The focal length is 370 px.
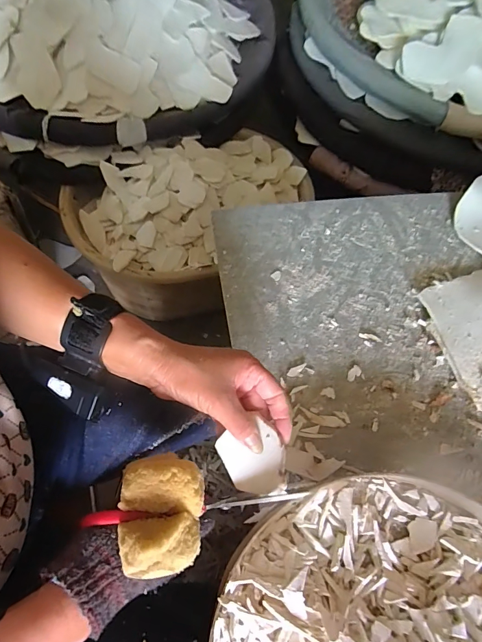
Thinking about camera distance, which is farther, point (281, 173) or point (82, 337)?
point (281, 173)

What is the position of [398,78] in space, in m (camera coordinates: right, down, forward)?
(0.319, -0.484, 0.903)

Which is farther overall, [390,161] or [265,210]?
[390,161]

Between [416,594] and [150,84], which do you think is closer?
[416,594]

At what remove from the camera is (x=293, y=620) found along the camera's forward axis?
265 mm

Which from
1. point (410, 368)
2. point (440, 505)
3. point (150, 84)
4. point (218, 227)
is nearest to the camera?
point (440, 505)

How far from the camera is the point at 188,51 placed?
97.4 cm

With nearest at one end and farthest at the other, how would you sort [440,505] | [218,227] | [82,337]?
[82,337] < [440,505] < [218,227]

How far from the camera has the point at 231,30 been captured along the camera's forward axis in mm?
1104

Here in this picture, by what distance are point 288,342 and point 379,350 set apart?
10.7cm

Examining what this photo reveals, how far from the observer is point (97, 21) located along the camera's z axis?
0.914 metres

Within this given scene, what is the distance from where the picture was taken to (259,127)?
1084 mm

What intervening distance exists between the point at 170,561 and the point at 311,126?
108.2 centimetres

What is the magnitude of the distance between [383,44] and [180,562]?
42.44 inches

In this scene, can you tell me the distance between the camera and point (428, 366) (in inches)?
17.59

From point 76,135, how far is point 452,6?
2.631 ft

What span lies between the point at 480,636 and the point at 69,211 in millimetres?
959

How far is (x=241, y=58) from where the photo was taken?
43.75 inches

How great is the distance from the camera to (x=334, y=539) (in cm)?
32.5

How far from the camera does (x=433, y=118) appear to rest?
0.891 m

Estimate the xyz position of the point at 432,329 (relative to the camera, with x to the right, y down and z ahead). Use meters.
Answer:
(0.223, 0.017, 0.464)

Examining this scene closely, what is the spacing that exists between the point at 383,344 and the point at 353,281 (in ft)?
0.300

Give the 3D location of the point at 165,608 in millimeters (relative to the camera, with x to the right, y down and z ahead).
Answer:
(-80, 307, 343)
